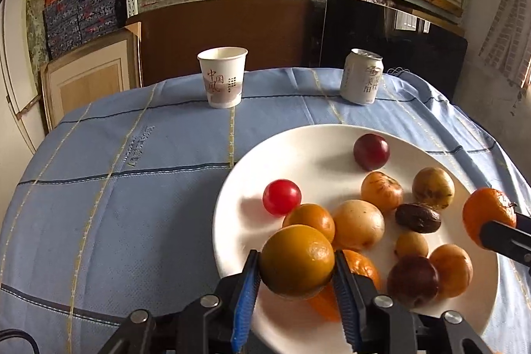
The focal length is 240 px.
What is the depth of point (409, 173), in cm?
25.1
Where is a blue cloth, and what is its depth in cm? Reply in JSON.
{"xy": [106, 232], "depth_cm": 17.3}
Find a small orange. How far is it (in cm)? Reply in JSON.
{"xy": [486, 204], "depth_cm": 12.0}
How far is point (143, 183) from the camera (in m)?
0.217
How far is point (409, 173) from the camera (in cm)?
25.0
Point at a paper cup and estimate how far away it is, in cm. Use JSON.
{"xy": [222, 65], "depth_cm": 27.4}
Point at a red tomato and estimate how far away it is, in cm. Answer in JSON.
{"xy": [282, 195], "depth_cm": 18.4}
